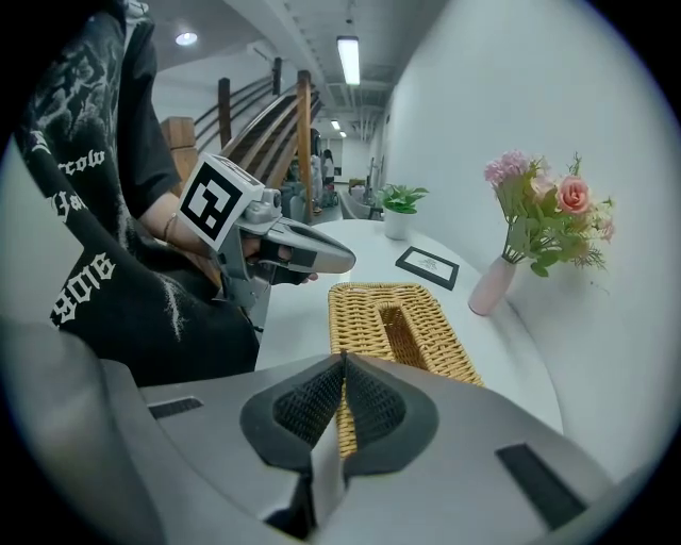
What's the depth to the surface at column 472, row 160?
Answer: The camera sees the surface at column 472, row 160 at a depth of 418 millimetres.
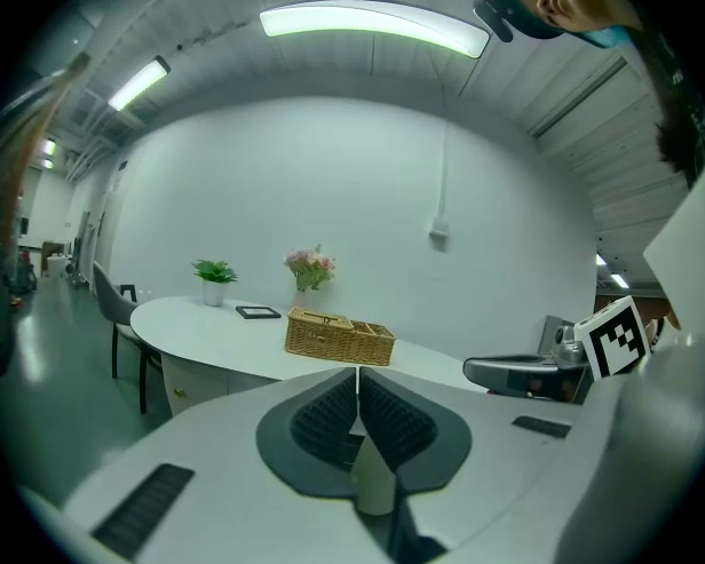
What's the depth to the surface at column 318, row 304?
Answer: The camera sees the surface at column 318, row 304 at a depth of 869 millimetres.
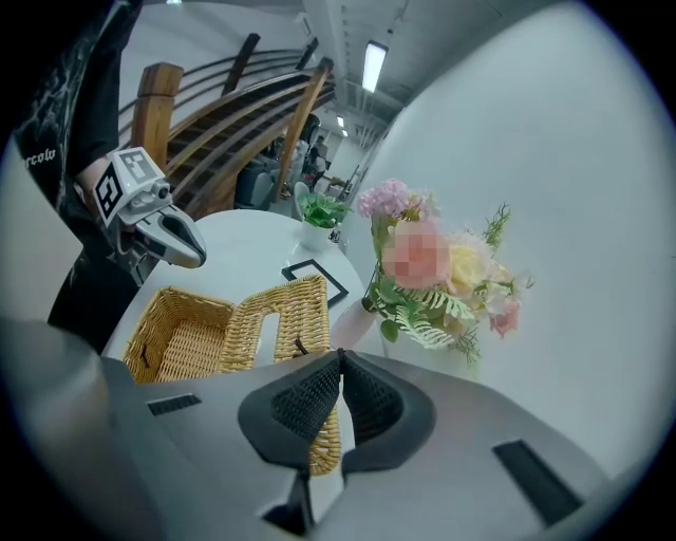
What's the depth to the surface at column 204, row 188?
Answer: The camera sees the surface at column 204, row 188 at a depth of 1052 millimetres.
